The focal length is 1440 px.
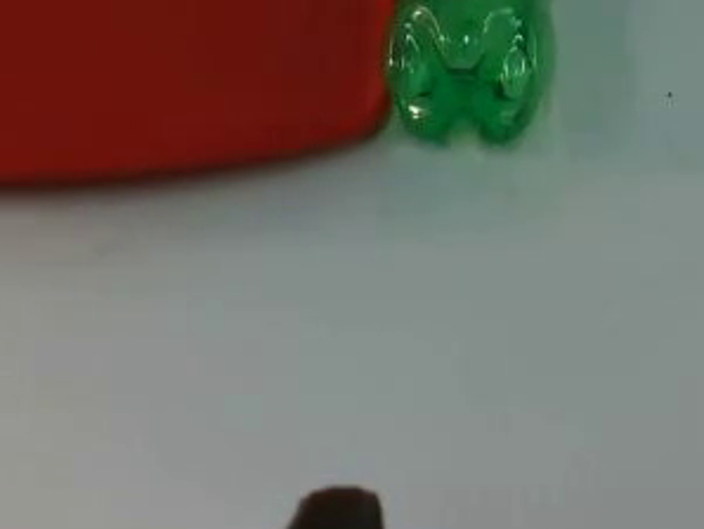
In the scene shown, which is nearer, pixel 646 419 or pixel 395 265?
pixel 646 419

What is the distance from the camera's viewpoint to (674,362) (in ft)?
1.475

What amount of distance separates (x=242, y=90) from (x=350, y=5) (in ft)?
0.194

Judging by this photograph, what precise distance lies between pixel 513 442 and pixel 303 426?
6.5cm

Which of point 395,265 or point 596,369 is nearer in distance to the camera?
point 596,369

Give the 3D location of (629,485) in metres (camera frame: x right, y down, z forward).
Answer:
(0.082, 0.065, 0.426)

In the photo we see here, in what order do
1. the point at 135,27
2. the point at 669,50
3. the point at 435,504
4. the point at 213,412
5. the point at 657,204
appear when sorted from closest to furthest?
the point at 435,504 → the point at 213,412 → the point at 657,204 → the point at 669,50 → the point at 135,27

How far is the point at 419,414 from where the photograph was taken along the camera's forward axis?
44.8 centimetres

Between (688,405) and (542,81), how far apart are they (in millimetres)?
124

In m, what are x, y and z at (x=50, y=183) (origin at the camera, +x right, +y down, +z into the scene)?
(-0.107, -0.029, 0.523)

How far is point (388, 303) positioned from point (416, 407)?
41mm

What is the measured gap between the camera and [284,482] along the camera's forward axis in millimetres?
440

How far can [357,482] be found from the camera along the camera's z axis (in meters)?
0.437

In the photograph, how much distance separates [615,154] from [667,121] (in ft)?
0.081

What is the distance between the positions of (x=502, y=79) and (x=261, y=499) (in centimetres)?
15.9

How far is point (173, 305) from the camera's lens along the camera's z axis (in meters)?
0.484

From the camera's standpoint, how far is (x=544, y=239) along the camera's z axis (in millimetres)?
484

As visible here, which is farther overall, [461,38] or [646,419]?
[461,38]

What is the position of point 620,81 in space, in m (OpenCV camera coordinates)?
(0.099, -0.068, 0.525)

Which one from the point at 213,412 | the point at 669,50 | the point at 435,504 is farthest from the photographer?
the point at 669,50

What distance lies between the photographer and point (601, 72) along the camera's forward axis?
529 millimetres

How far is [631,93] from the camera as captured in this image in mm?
521

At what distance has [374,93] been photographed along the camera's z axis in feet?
1.704
